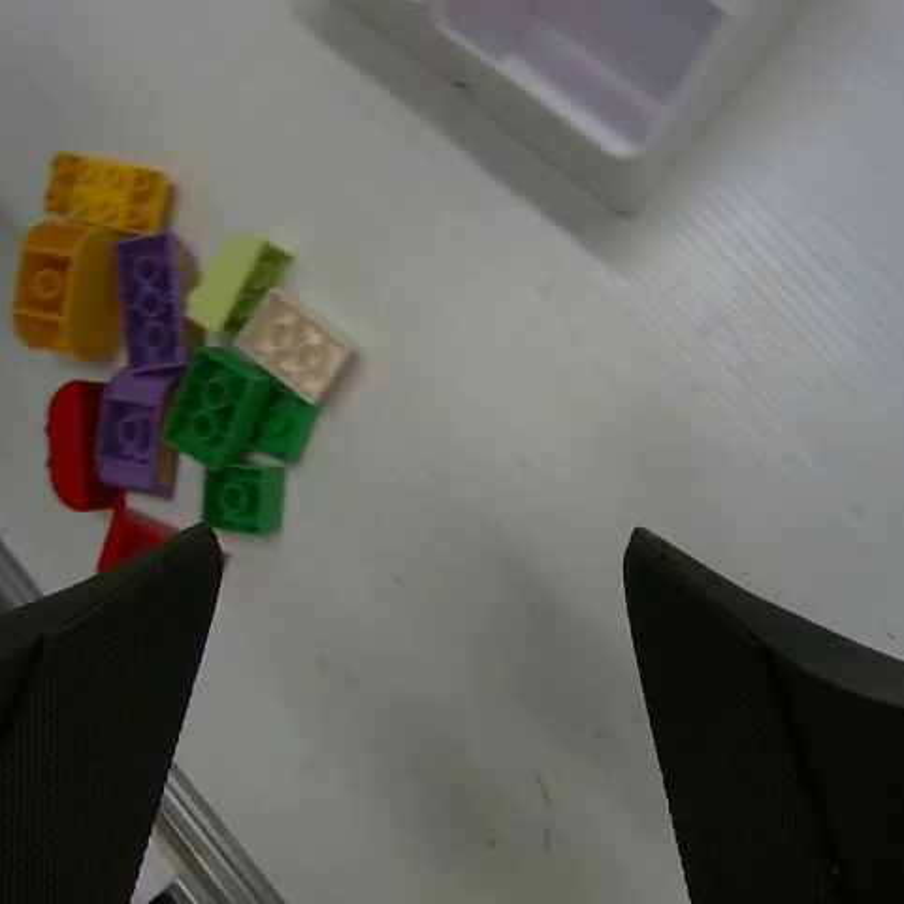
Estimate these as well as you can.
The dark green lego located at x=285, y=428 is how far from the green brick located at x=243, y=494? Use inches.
Around 1.4 in.

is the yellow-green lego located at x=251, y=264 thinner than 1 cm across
nope

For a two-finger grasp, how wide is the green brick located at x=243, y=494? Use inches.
I'd say 1.4 in.

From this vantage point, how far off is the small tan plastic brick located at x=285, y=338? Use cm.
33.7 cm or so.

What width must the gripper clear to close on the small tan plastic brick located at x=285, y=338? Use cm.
3.4 cm, roughly.

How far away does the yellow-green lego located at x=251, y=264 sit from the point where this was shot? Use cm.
That's 32.6 cm.

